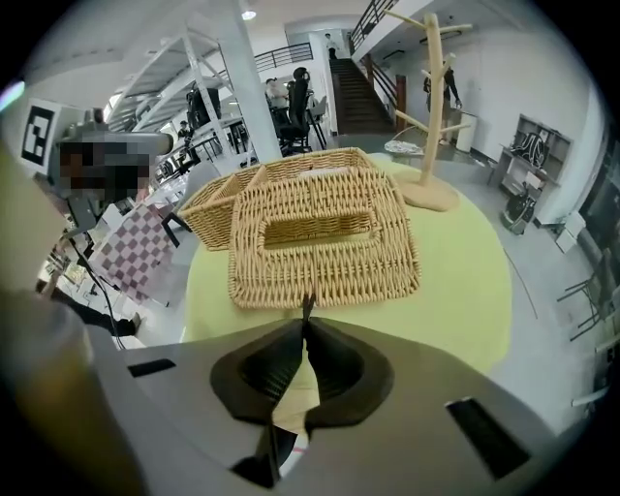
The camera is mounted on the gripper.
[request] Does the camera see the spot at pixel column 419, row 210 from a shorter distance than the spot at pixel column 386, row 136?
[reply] Yes
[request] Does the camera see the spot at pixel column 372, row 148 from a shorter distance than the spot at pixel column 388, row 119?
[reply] Yes
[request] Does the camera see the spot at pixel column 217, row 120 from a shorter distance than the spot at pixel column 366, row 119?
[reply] Yes
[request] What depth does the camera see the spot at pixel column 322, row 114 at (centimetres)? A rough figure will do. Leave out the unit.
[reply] 172
